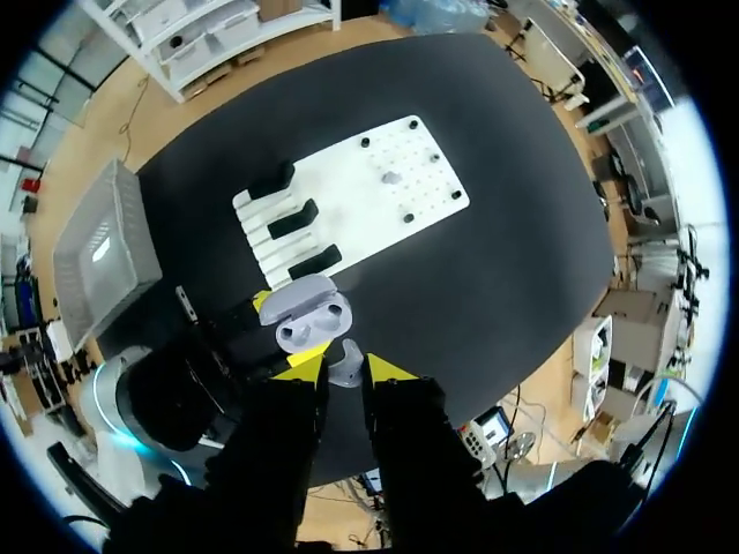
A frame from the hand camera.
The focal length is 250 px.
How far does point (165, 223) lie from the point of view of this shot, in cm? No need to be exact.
30
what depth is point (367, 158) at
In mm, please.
306
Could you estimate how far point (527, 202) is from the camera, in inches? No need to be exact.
13
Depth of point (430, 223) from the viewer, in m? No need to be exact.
0.31
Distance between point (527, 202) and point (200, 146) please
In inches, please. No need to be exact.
21
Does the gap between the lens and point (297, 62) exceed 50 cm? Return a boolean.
true
